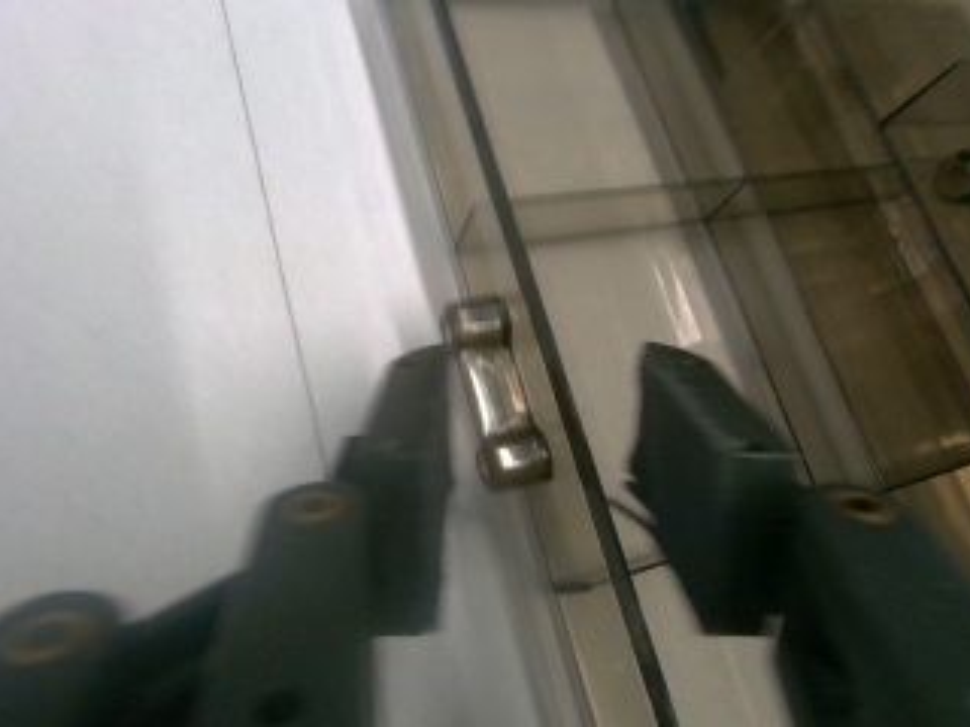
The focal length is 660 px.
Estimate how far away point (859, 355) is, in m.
0.153
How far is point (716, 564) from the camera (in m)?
0.074
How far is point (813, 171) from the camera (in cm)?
15.7
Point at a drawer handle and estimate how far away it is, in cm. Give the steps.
Location: (513, 455)
Edge pixels: (472, 301), (520, 483)
Size in pixels = sqrt((520 - 472)**2 + (483 - 301)**2) = 188 px
True size ~ 3.3 cm
Distance from the camera = focal length * true size / size in pixels = 660 * 3.3 / 188 = 11.6 cm
